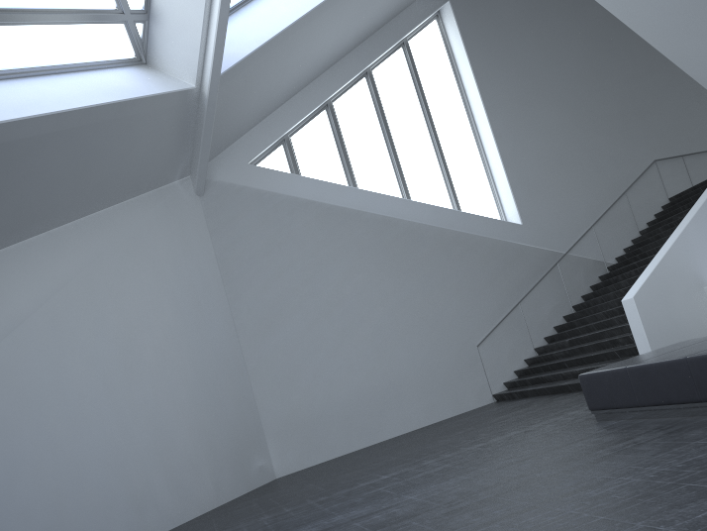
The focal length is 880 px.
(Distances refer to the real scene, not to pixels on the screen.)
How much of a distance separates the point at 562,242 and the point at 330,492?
1169 centimetres

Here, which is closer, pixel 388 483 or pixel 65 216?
pixel 388 483

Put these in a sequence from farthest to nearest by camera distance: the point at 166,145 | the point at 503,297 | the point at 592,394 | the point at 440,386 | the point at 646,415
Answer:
the point at 503,297 → the point at 440,386 → the point at 166,145 → the point at 592,394 → the point at 646,415

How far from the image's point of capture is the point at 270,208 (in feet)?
58.6

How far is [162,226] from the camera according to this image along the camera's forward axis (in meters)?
15.6

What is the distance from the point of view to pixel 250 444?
16.0 m

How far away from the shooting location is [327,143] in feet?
64.2

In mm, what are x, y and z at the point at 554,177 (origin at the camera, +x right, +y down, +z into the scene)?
(4981, -2176, 21512)

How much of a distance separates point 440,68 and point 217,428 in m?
10.9

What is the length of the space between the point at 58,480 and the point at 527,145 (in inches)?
554

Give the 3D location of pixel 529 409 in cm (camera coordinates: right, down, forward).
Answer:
(291, 239, 1446)

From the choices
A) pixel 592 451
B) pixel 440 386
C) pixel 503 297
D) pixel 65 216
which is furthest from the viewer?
pixel 503 297

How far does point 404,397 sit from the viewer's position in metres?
18.1

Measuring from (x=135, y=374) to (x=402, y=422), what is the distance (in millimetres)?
6402

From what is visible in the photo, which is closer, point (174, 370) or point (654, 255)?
point (174, 370)

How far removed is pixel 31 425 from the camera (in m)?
11.1

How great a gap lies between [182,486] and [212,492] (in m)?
0.83

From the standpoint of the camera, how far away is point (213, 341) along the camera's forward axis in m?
16.0

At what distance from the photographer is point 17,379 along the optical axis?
11.2 meters

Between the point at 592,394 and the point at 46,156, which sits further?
the point at 46,156

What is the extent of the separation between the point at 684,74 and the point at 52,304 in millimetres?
19560

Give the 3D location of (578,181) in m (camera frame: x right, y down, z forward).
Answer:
(5.69, -2.11, 21.86)

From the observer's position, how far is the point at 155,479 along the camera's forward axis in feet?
43.0
